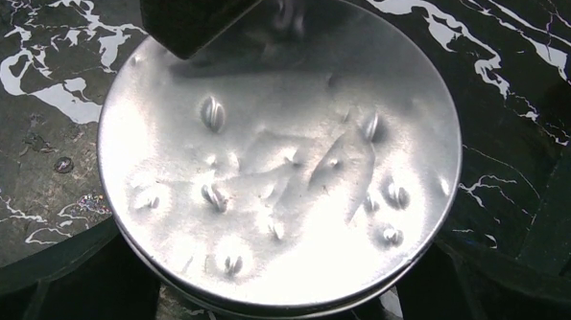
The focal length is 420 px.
Report fingertip-to-round dented silver lid range. Tell me briefly.

0.063 metres in a straight line.

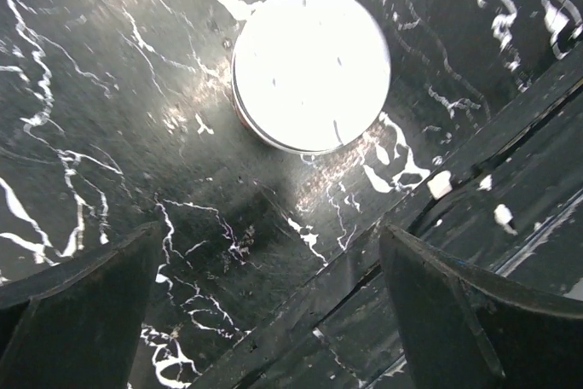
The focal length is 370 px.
Report fingertip-to-white lid range. Tell me briefly.

0.096 metres in a straight line.

